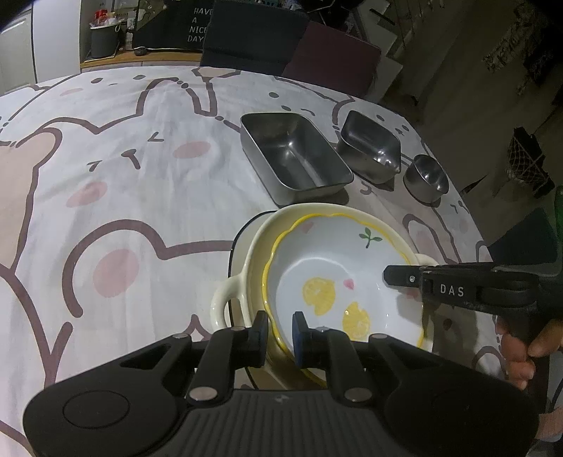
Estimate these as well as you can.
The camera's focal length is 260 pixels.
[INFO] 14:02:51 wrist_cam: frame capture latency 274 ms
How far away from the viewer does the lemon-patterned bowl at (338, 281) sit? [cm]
23.3 centimetres
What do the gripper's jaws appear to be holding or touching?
They appear to be at the rim of a white plate or bowl with a yellow edge.
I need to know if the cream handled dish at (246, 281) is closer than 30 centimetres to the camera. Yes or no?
yes
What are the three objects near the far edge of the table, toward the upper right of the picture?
They are three shiny metal containers of different sizes.
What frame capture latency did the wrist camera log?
274 ms
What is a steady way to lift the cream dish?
By its two side handles
